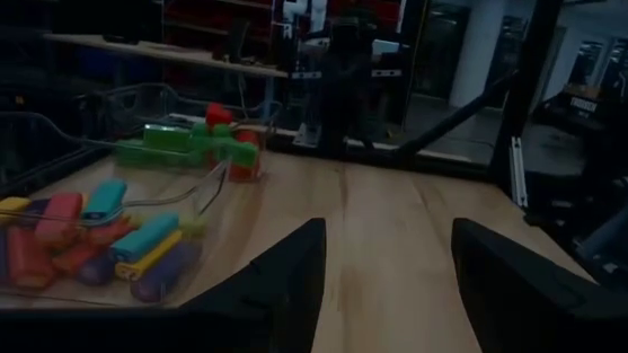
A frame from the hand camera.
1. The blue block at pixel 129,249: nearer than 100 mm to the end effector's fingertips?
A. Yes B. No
B. No
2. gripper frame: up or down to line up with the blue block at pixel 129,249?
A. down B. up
A. down
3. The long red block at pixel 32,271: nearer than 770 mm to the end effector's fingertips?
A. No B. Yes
B. Yes
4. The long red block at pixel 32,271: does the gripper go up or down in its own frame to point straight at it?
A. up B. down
B. down
